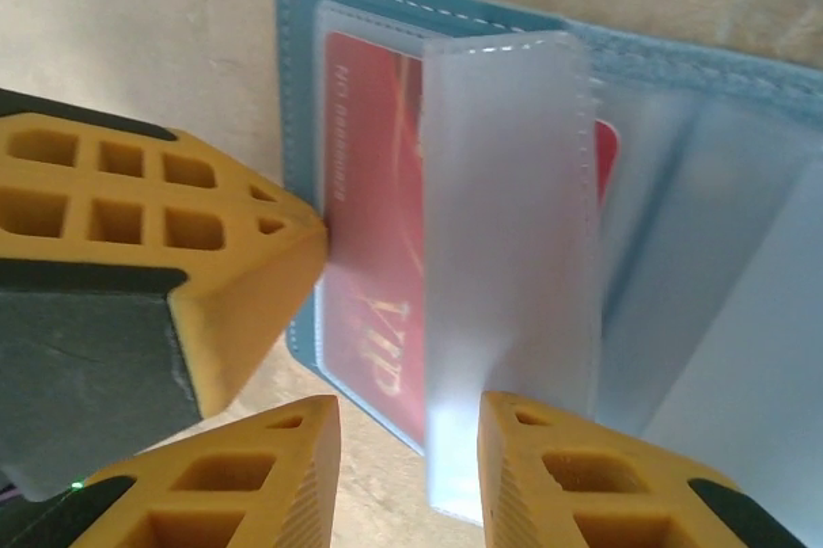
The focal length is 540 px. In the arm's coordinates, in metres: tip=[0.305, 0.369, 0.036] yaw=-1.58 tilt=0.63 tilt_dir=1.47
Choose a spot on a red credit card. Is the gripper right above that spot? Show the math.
Red credit card: at (372, 319)
Where the gripper would land: (443, 384)
Gap right in the image ≈ -0.023 m
Gap up in the image ≈ 0.003 m
Image right, in the arm's axes = (cos(yaw), sin(yaw)) = (cos(-1.58), sin(-1.58)) = (-0.009, -1.000)
Image up, in the arm's axes = (-sin(yaw), cos(yaw)) = (1.000, -0.009)
Move = gap right × image right + gap up × image up = -0.023 × (-0.009, -1.000) + 0.003 × (1.000, -0.009) = (0.003, 0.023) m
New position = tip + move = (0.305, 0.369) + (0.003, 0.023) = (0.308, 0.392) m
Length of the move = √(0.003² + 0.023²) = 0.023 m
Lined up (within 0.02 m)? 0.023 ≥ 0.02, so no
